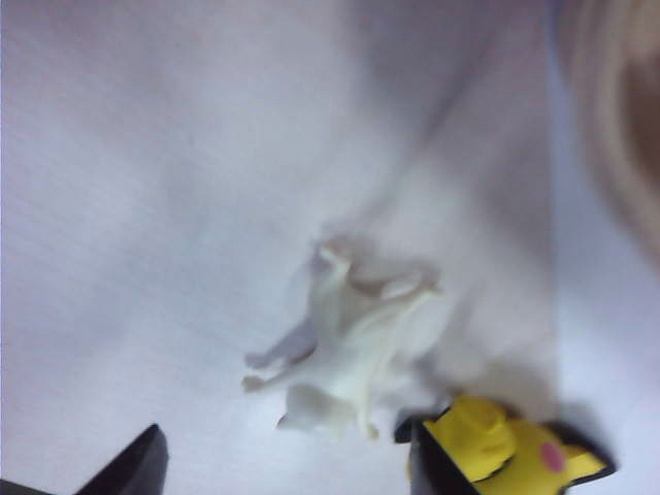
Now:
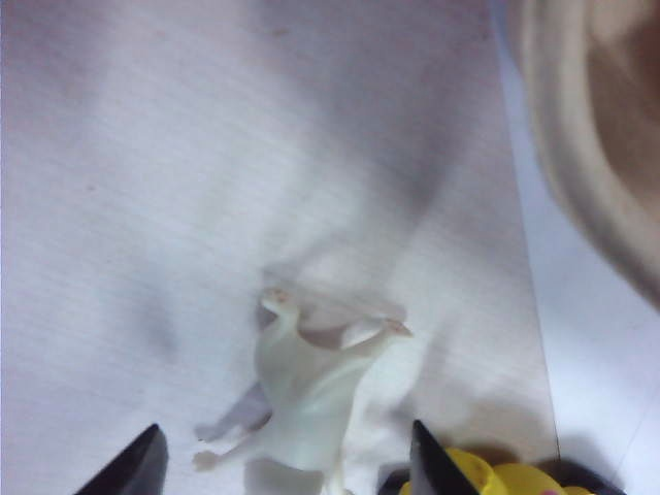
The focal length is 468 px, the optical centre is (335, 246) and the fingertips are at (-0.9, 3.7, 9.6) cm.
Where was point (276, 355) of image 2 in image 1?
[326, 298]
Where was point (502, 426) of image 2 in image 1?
[512, 385]
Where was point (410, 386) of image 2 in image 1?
[436, 339]
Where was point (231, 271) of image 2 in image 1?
[295, 223]
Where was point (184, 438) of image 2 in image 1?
[235, 363]
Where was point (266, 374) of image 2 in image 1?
[315, 314]
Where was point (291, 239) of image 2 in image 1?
[350, 200]
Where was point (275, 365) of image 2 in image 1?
[325, 305]
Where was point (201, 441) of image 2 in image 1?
[250, 368]
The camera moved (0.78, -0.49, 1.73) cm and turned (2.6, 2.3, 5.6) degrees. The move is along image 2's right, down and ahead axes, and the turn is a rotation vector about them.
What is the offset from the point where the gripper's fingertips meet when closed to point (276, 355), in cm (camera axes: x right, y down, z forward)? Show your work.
Match in image 1: (326, 298)
Lens distortion: small
Without the rotation = (326, 298) rotated by (-2.6, -2.3, -5.6) degrees = (313, 321)
Disparity in x = 313 - 276 = 37 px
Pixels from centre = 313 - 335 = -22 px
Depth = (focal length × move right - pixels from centre × move ahead) / disparity = (468 × 0.78 - (-22) × 1.73) / 37 = (365.04 - (-38.06)) / 37 = 403.1 / 37 = 10.9 cm
Right of the camera = (x - centre x) × depth / focal length = (276 - 335) × 10.9 / 468 = -1.4 cm
Down from the camera = (y - centre y) × depth / focal length = (355 - 246) × 10.9 / 468 = 2.5 cm
From the fingertips = (right, down, depth) - fingertips = (-1.4, 2.5, 10.9) - (-0.9, 3.7, 9.6) = (-0.5, -1.2, 1.3) cm
Between the fingers? no
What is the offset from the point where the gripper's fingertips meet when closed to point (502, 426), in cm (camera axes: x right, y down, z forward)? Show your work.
Match in image 1: (512, 385)
Lens distortion: small
Without the rotation = (512, 385) rotated by (-2.6, -2.3, -5.6) degrees = (507, 389)
Disparity in y = 389 - 426 = -37 px
Pixels from centre = 389 - 246 = 143 px
Depth = (focal length × move down - pixels from centre × move ahead) / disparity = (468 × (-0.49) - 143 × 1.73) / (-37) = (-229.32 - 247.39) / (-37) = -476.71 / (-37) = 12.9 cm
Right of the camera = (x - centre x) × depth / focal length = (502 - 335) × 12.9 / 468 = 4.6 cm
Down from the camera = (y - centre y) × depth / focal length = (426 - 246) × 12.9 / 468 = 5.0 cm
From the fingertips = (right, down, depth) - fingertips = (4.6, 5.0, 12.9) - (-0.9, 3.7, 9.6) = (5.5, 1.3, 3.3) cm
Between the fingers? no
